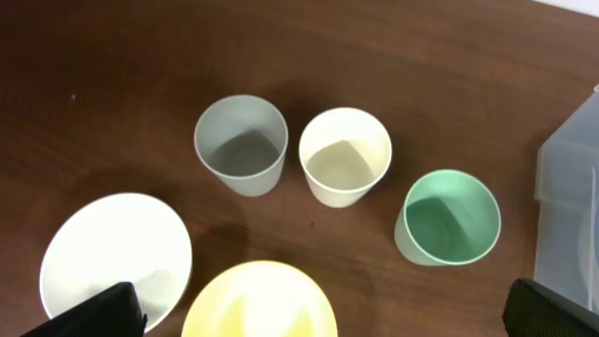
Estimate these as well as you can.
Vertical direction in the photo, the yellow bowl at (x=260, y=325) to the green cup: up.
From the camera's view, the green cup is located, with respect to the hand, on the right.
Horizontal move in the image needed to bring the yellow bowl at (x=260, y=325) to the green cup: right.
